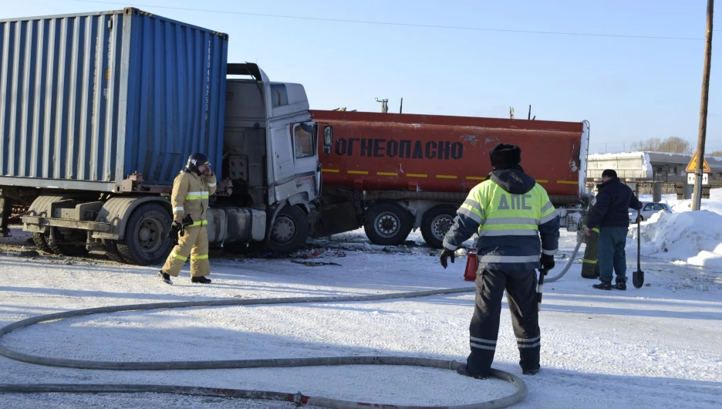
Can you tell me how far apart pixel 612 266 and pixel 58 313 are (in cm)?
727

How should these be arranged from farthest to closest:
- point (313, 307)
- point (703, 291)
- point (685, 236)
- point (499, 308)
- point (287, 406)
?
1. point (685, 236)
2. point (703, 291)
3. point (313, 307)
4. point (499, 308)
5. point (287, 406)

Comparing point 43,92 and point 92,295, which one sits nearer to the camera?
point 92,295

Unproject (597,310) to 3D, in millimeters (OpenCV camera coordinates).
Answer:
(2773, 1244, 8297)

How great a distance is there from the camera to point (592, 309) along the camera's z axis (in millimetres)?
8344

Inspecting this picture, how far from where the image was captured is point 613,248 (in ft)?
32.5

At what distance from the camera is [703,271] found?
1280cm

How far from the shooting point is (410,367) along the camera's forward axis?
206 inches

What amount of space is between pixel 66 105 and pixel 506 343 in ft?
24.8

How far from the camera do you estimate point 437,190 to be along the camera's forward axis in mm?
15648

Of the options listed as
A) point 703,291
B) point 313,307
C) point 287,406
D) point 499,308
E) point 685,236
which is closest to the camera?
point 287,406

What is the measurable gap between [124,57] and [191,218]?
2.90 m

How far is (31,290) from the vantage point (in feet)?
26.1

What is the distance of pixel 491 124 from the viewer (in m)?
15.7

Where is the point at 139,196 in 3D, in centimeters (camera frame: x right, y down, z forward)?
(-327, -12, 1043)

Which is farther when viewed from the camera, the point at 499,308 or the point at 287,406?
the point at 499,308

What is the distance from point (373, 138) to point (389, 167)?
2.41 feet

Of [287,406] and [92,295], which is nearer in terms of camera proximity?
[287,406]

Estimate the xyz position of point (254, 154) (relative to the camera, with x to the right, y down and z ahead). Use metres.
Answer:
(-1.86, -0.86, 12.30)

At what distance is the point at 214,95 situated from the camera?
37.6ft

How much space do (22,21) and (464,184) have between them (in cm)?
912

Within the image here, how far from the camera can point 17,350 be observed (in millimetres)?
5312

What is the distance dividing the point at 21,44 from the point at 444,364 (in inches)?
347
